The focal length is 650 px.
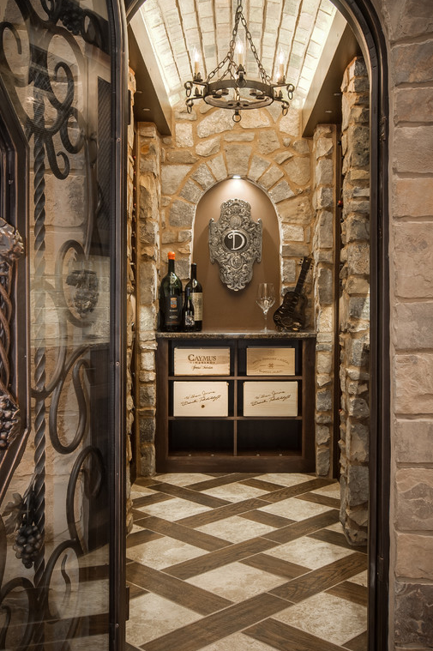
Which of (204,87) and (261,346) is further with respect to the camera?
(261,346)

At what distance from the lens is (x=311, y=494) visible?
3.96 meters

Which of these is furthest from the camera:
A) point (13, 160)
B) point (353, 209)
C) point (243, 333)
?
point (243, 333)

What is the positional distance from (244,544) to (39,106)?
2463mm

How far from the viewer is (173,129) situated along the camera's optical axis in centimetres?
468

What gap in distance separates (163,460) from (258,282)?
1.45 meters

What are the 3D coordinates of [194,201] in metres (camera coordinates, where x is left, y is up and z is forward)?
(0.16, 0.90, 4.73)

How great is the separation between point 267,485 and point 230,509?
1.73 feet

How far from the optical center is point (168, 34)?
388 centimetres

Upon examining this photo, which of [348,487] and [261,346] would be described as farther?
[261,346]

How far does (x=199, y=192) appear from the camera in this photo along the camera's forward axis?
4717mm

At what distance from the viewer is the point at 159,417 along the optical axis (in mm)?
4348

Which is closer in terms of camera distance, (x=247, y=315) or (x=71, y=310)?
(x=71, y=310)

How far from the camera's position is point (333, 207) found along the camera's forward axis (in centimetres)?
418

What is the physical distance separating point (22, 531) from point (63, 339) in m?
0.42

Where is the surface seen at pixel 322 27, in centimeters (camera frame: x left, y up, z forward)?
(-61, 171, 369)

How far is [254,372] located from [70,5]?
3.21 meters

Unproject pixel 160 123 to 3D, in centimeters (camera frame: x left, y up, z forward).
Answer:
(37, 135, 434)

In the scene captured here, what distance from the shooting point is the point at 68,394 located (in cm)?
146

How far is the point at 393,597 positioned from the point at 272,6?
10.3 ft

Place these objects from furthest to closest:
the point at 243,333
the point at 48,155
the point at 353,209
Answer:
the point at 243,333
the point at 353,209
the point at 48,155

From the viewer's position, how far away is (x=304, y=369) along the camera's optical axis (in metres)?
4.34

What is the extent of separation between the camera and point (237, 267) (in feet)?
15.7
